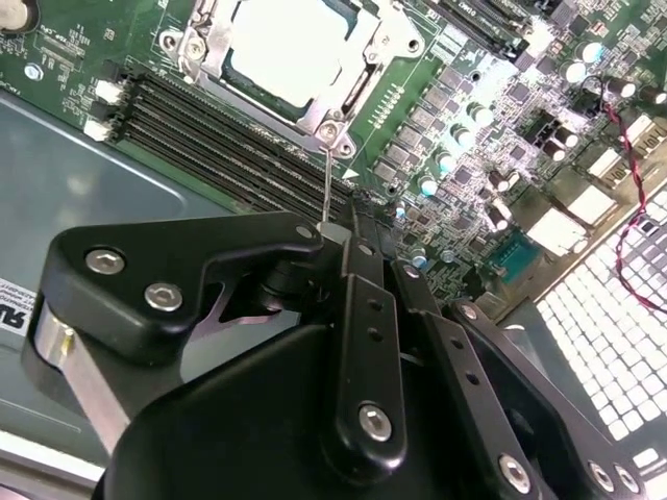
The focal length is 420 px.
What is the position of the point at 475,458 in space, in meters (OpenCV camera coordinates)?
(0.023, 0.033, 0.065)

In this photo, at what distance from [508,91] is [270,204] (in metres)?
0.13

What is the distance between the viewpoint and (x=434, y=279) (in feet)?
0.80

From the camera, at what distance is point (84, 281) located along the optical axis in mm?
67

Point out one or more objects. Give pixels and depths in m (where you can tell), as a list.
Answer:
- thin wire locking lever [327,176]
- cpu cover [350,98]: 0.190 m

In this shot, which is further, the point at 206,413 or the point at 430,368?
the point at 430,368

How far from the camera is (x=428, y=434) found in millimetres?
73

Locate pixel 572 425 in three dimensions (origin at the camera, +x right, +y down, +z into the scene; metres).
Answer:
(0.051, 0.038, 0.087)

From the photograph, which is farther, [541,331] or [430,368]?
[541,331]

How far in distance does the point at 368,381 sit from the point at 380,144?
6.10 inches

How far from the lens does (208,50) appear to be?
18.2cm

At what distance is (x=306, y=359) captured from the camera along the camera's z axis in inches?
3.08

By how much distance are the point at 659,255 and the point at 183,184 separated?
8.57 inches

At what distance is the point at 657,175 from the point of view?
17.5cm

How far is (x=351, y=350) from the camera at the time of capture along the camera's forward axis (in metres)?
0.07

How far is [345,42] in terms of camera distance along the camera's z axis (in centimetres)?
17.6

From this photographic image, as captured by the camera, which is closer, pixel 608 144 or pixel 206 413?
pixel 206 413
